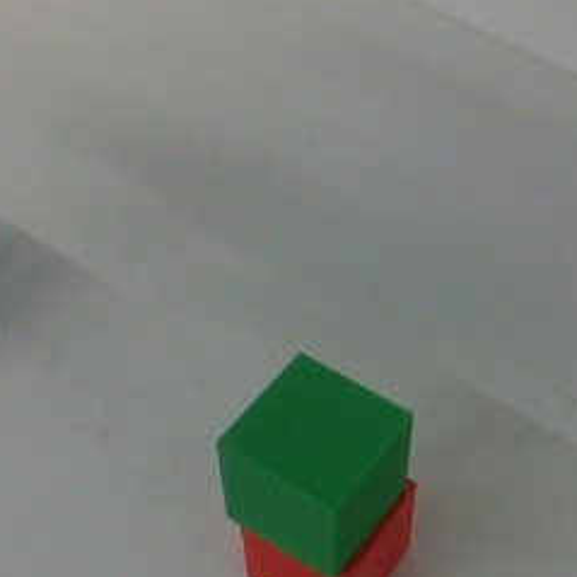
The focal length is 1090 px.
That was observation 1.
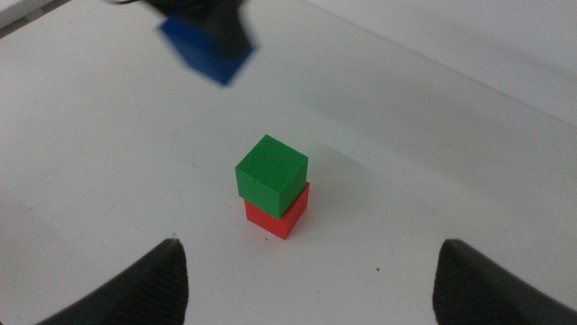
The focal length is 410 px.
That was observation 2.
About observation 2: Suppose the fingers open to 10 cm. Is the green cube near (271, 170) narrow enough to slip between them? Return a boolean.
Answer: True
